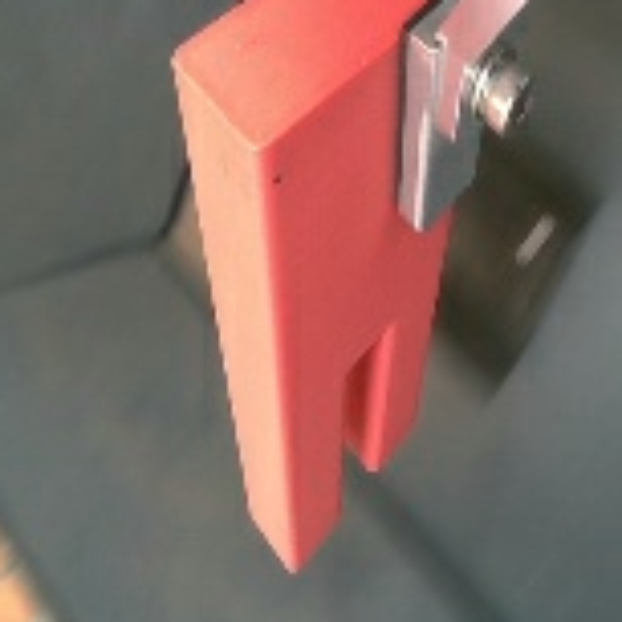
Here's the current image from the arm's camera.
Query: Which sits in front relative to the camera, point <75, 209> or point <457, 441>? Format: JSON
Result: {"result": "point <457, 441>"}
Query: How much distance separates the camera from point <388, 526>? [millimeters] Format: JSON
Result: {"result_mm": 473}
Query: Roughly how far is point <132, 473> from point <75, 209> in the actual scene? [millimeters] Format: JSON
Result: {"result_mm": 176}
